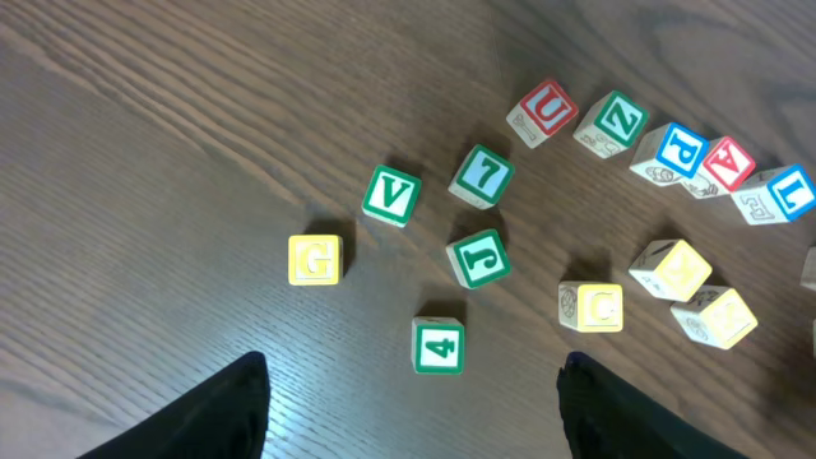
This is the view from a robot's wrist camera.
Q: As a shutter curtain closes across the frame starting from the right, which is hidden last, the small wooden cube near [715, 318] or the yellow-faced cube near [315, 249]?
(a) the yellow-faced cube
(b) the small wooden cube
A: (a) the yellow-faced cube
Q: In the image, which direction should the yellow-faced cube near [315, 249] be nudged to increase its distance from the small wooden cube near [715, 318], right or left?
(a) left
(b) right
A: (a) left
